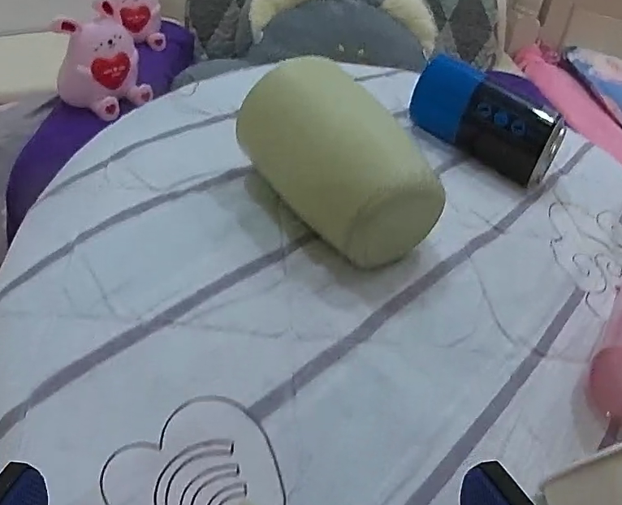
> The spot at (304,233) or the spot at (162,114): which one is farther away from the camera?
the spot at (162,114)
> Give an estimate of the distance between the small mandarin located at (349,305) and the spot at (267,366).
small mandarin not found
